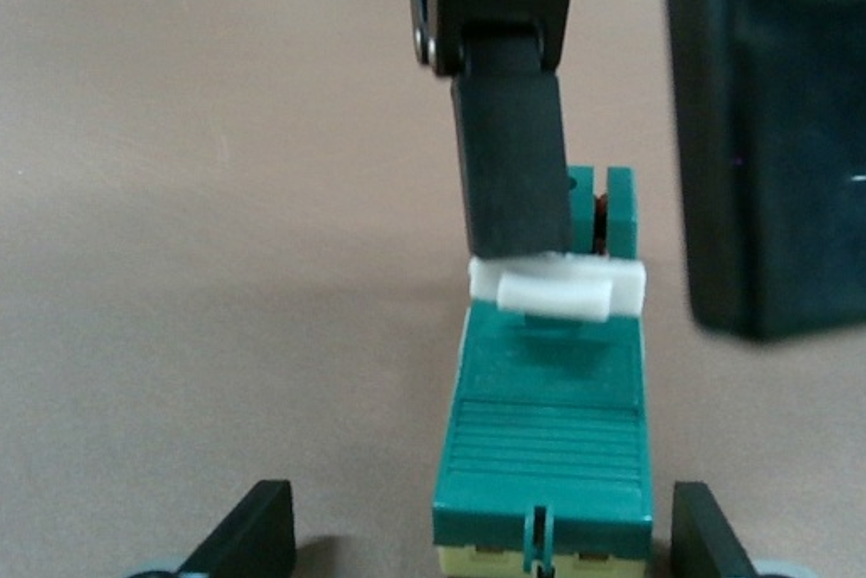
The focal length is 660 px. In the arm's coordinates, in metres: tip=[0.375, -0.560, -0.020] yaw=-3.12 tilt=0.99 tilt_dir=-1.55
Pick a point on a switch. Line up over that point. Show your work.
Switch: pixel (549, 436)
Where the gripper would land: (482, 521)
Error right in the picture ≈ 0.016 m
Error up in the picture ≈ -0.004 m
Picture right, in the arm's axes = (cos(yaw), sin(yaw)) = (cos(-3.12), sin(-3.12)) = (-1.000, -0.022)
Picture up, in the arm's axes = (-sin(yaw), cos(yaw)) = (0.022, -1.000)
Move = error right · picture right + error up · picture up = 0.016 · (-1.000, -0.022) + (-0.004) · (0.022, -1.000) = (-0.016, 0.004) m
Goal = tip + move = (0.375, -0.560) + (-0.016, 0.004) = (0.359, -0.556) m
Length of the move = √((-0.016)² + 0.004²) = 0.016 m
Lined up before moving (within 0.02 m)? 0.016 < 0.02, so yes
